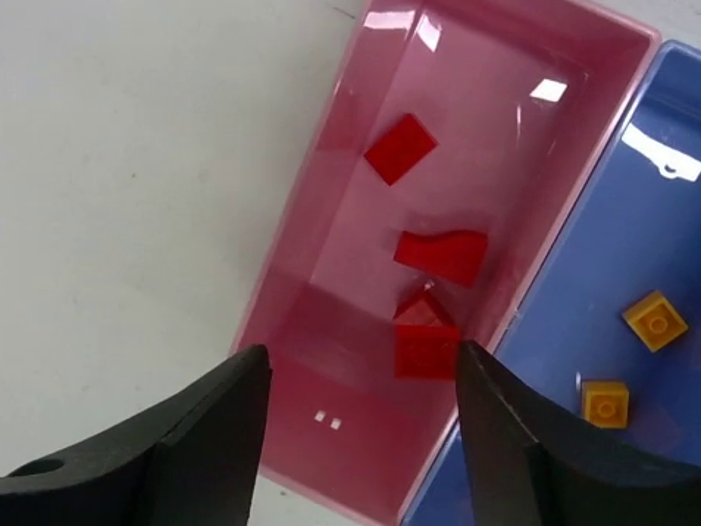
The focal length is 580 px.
Which one is closer up, the spot at pixel column 307, row 485 or the spot at pixel column 554, row 366?
spot at pixel column 307, row 485
I'd like the distance from the camera to the spot at pixel column 659, row 442. (Unit: centimetres) No need to be exact.
20
How much distance separates the camera from the spot at pixel column 675, row 307? (Unit: centimetres) No need to be exact.
22
how far apart the spot at pixel column 675, row 307 and the spot at pixel column 554, row 366
(Unit: centimetres) No need to be exact.
5
What depth does the camera see the spot at pixel column 250, row 106 at? (Unit: centimetres) No need to be exact.
24
What distance separates the spot at pixel column 432, row 155 from the camera? (Unit: centimetres) No need to be exact.
23
What's the camera's distance to the spot at pixel column 354, row 294? (Unit: centimetres) No need to be exact.
25
What is the Euclidean distance between the spot at pixel column 659, row 442 and the spot at pixel column 432, row 155? (Unit: centimetres) No need to be exact.
13
